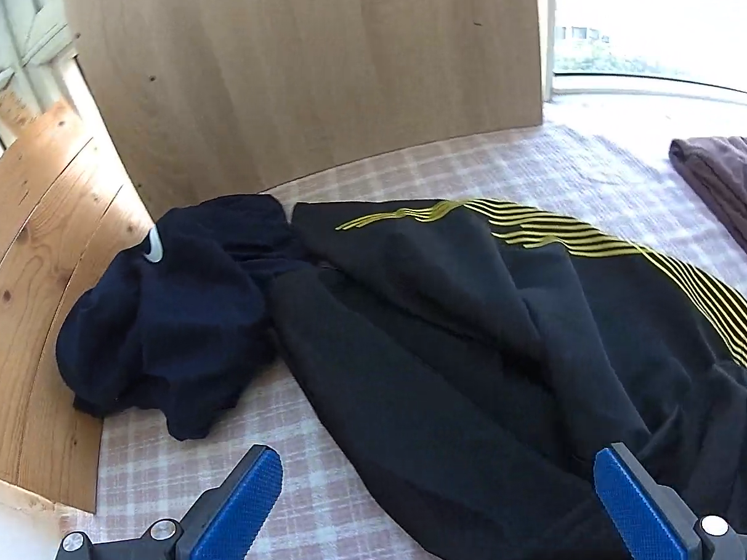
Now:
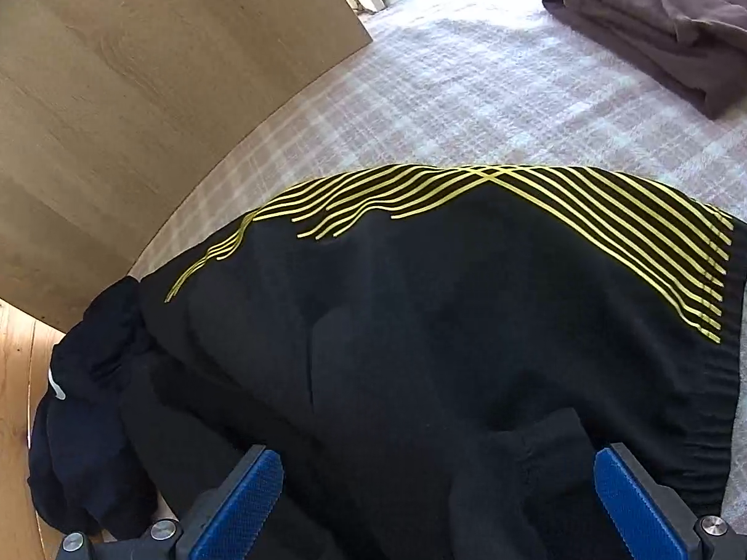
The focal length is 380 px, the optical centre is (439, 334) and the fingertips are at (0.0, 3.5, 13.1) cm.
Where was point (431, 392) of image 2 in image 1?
[605, 352]
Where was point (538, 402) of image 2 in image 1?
[661, 376]
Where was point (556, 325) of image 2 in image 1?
[670, 340]
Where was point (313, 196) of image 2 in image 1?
[507, 212]
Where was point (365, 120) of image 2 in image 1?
[543, 181]
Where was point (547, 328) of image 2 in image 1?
[665, 340]
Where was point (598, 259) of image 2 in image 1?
[696, 313]
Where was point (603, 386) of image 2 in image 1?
[695, 376]
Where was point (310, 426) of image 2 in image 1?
[526, 348]
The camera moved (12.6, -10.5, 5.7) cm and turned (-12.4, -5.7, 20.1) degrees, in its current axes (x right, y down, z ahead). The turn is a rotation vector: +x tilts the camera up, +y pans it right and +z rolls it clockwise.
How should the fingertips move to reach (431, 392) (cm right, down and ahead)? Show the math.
Same point in image 1: (605, 352)
Lens distortion: too large to triangulate
Estimated depth ≈ 15.9 cm
Right of the camera = (x − centre x) × depth ÷ focal length = (431 − 439) × 15.9 ÷ 380 = -0.3 cm
Down from the camera = (y − centre y) × depth ÷ focal length = (392 − 334) × 15.9 ÷ 380 = 2.4 cm
Offset = (right, down, depth) − fingertips = (-0.3, 2.4, 15.9) − (0.0, 3.5, 13.1) = (-0.3, -1.1, 2.8) cm
Between the fingers? no
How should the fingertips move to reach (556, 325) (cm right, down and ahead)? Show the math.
Same point in image 1: (670, 340)
Lens distortion: too large to triangulate
Estimated depth ≈ 16.0 cm
Right of the camera ≈ 5.1 cm
Down from the camera ≈ -0.4 cm
Offset = (right, down, depth) − fingertips = (5.1, -0.4, 16.0) − (0.0, 3.5, 13.1) = (5.1, -3.9, 2.9) cm
Between the fingers? no
